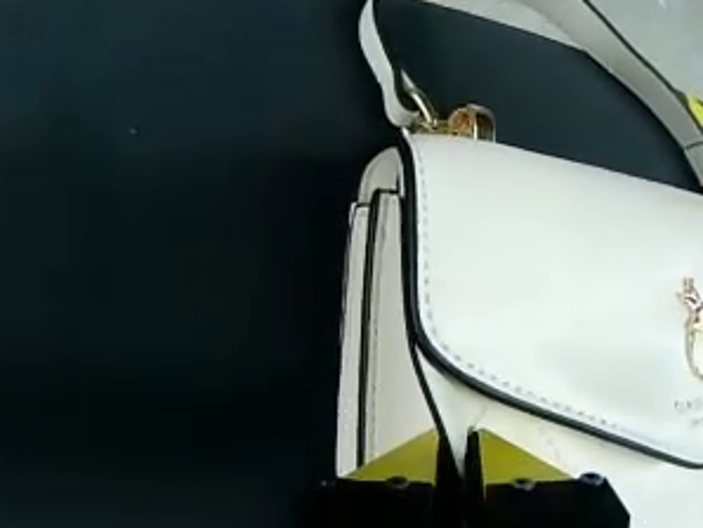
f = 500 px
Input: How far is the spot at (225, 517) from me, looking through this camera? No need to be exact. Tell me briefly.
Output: The camera is 13 cm from the spot at (225, 517).
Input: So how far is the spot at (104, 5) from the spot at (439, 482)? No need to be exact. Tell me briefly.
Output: 18 cm
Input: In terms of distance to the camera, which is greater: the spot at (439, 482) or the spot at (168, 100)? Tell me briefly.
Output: The spot at (168, 100) sits farther back.
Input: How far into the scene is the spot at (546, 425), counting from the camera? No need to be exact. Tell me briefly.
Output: Looks like 12 cm.
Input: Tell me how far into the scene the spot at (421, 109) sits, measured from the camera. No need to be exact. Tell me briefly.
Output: Depth: 16 cm.
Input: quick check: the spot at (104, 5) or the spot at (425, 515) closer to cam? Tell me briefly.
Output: The spot at (425, 515), it seems.
